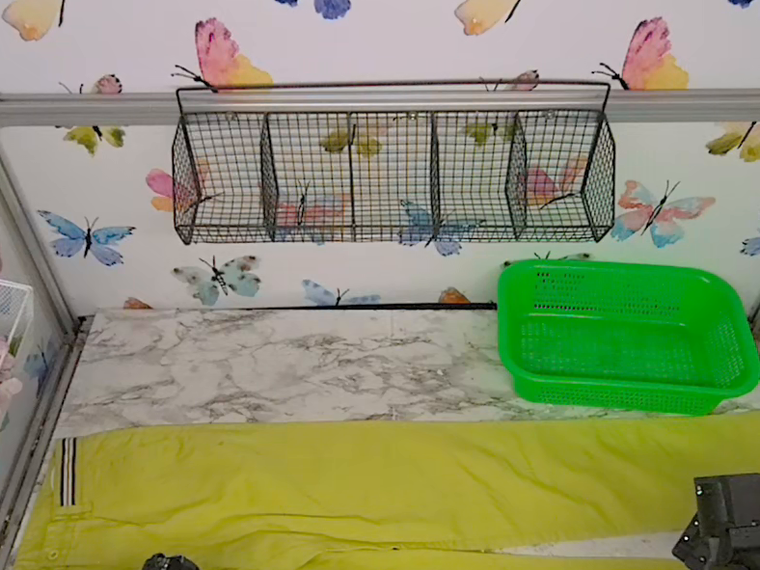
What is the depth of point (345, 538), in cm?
96.4
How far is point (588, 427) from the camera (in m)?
1.100
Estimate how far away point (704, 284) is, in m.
1.165
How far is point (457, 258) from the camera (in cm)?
120.8
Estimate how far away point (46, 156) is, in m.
1.032
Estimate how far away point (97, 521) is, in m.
0.969
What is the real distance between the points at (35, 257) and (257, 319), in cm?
35.6
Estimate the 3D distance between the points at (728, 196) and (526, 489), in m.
0.524
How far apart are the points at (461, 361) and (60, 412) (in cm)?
63.5
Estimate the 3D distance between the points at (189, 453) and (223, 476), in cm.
6.8
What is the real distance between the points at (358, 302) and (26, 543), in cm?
64.0
